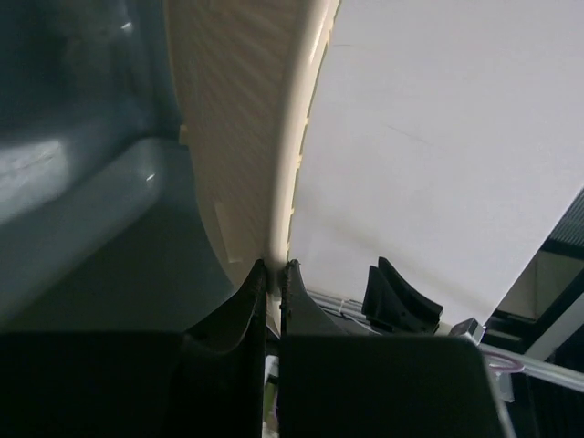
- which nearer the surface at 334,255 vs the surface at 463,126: The surface at 463,126.
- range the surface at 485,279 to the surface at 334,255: 35.2 cm.
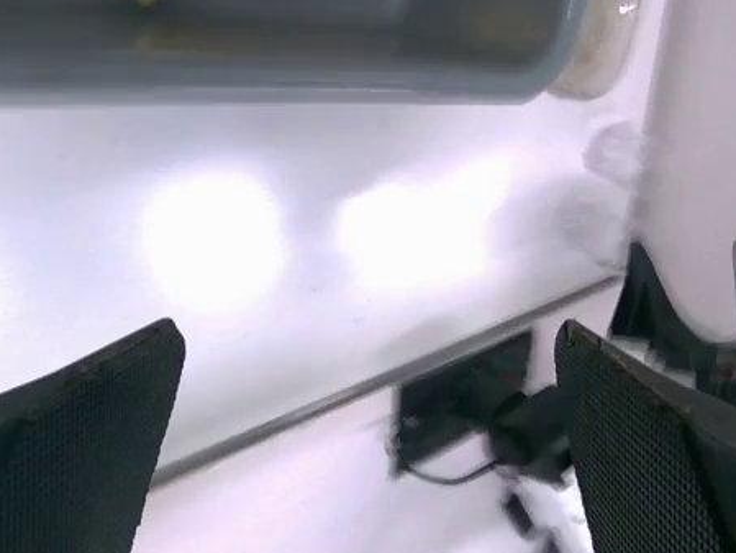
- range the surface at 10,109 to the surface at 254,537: 43.1 cm.
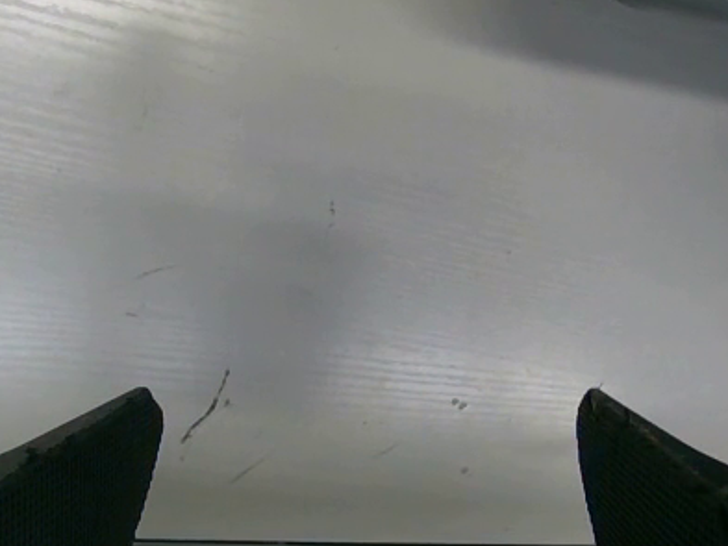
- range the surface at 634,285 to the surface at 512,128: 11.2 cm.
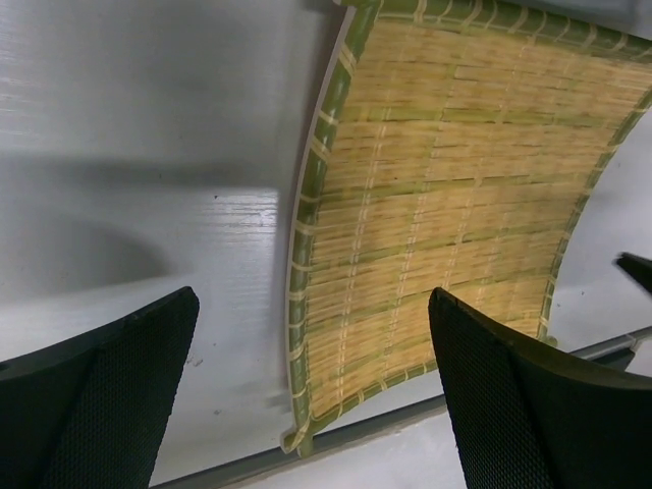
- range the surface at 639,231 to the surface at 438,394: 23.0 cm.
